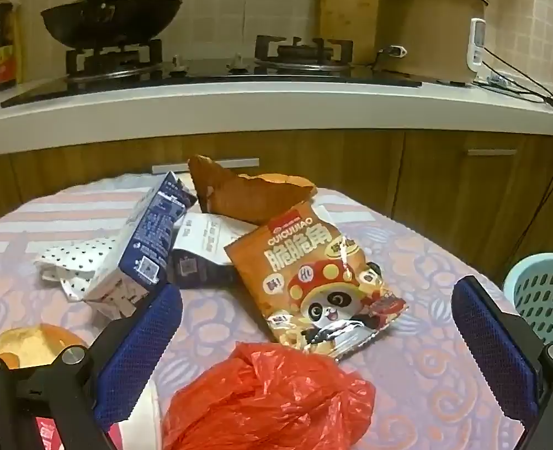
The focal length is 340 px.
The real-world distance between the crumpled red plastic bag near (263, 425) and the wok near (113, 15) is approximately 61 centimetres.
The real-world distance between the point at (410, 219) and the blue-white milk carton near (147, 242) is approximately 48 centimetres.
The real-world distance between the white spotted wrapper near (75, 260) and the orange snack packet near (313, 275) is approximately 19 centimetres.
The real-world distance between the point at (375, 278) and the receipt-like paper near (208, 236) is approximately 13 centimetres.
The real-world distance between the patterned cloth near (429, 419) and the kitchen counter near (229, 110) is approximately 37 centimetres.
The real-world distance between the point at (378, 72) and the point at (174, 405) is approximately 66 centimetres.
